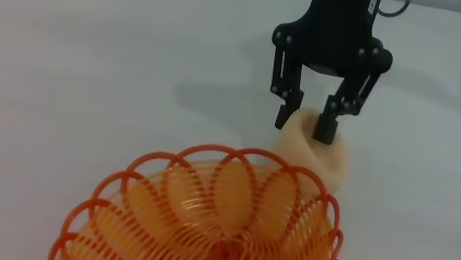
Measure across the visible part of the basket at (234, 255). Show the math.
Actual size: about 13.8 cm
Edges: (49, 255), (337, 255)
Apparent size = 337 - 49 = 288 px
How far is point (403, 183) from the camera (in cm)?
49.9
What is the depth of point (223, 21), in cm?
74.6
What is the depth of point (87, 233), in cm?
33.9
